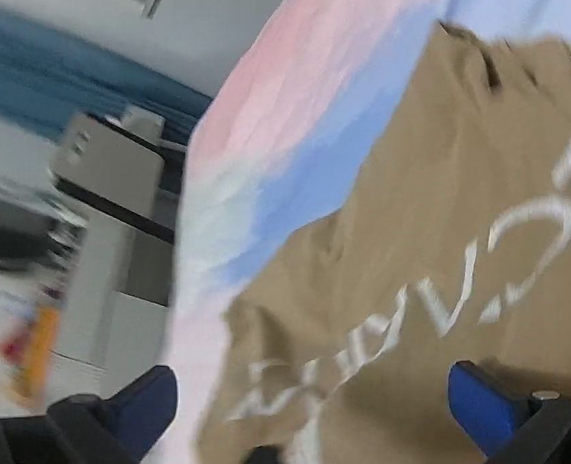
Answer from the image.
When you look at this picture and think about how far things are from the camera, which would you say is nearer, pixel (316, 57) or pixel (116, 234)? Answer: pixel (316, 57)
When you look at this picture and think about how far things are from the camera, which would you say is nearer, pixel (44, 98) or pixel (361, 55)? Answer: pixel (361, 55)
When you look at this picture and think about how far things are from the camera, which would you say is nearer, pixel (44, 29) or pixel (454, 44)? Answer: pixel (454, 44)
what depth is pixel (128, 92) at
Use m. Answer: 1.95
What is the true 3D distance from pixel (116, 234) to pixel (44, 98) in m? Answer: 0.84
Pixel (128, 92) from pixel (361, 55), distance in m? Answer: 1.73
